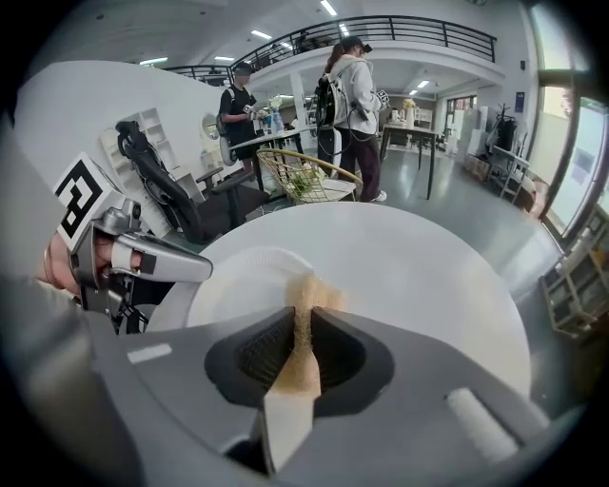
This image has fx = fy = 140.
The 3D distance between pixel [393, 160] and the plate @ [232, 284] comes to 332 centimeters.
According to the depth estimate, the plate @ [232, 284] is 16 centimeters from the camera.
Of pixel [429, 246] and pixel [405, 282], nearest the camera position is pixel [405, 282].
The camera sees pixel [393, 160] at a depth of 240 centimeters.
